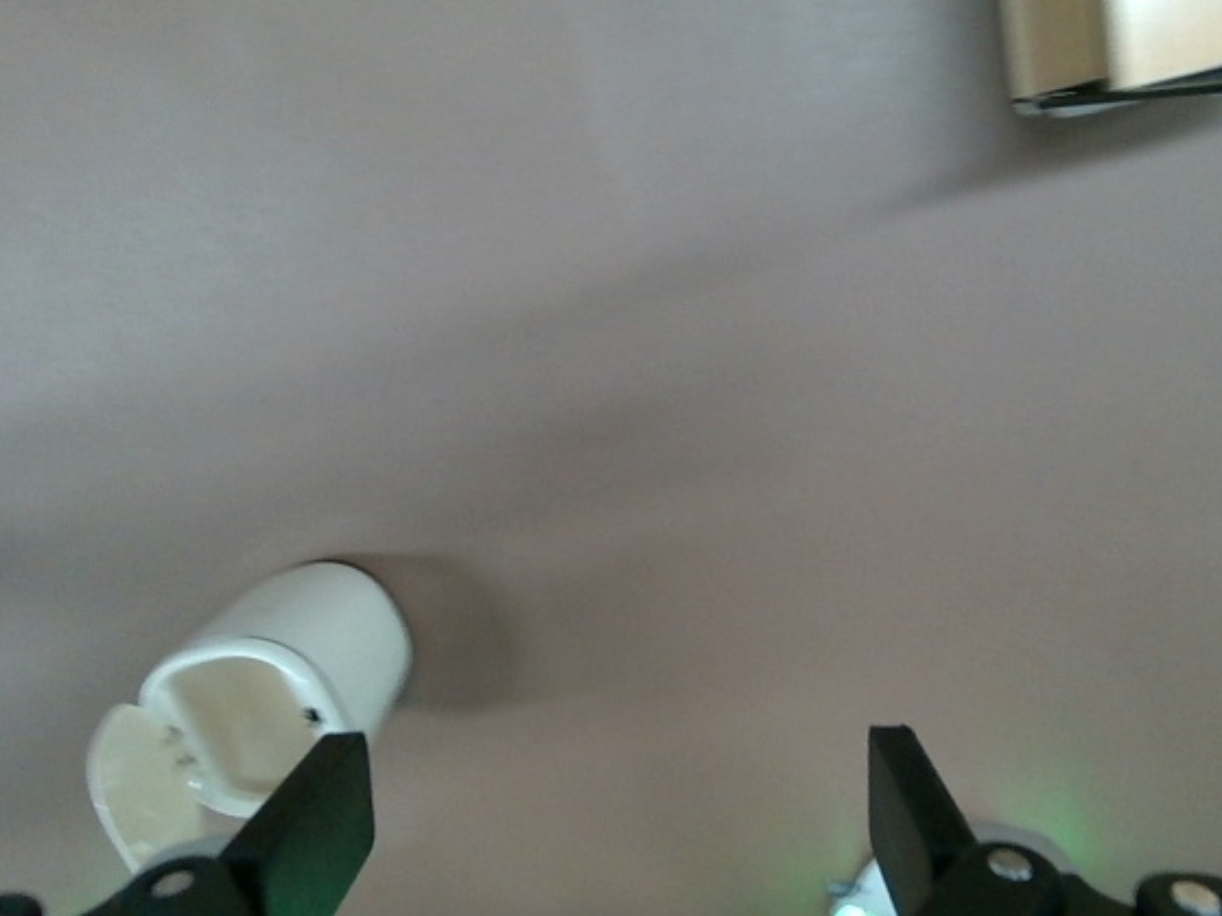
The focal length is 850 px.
<question>How far does the lid located at 143,794 lie from the point of view of this shot? (in inches) Roughly is fine. Tell me briefly.</question>
<answer>20in or so.</answer>
<question>check: width of the lid located at 143,794 < 1.3in? Answer yes or no.</question>
<answer>no</answer>
<question>How long is the lid located at 143,794 at its longest point? (in inches) Roughly is fine. Tell me briefly.</question>
<answer>Looks like 4in.</answer>
